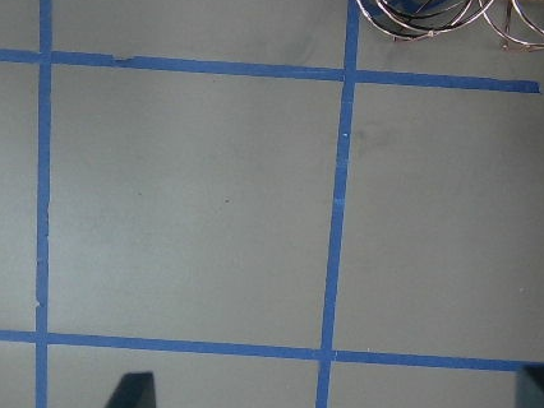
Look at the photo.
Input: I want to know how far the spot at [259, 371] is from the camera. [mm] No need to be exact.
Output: Roughly 523 millimeters
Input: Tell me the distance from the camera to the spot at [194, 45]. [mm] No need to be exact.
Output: Roughly 465 millimeters
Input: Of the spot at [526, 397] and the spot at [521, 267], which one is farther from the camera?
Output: The spot at [521, 267]
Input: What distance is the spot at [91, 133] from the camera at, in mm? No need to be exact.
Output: Roughly 484 millimeters
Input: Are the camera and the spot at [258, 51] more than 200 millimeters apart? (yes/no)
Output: Yes
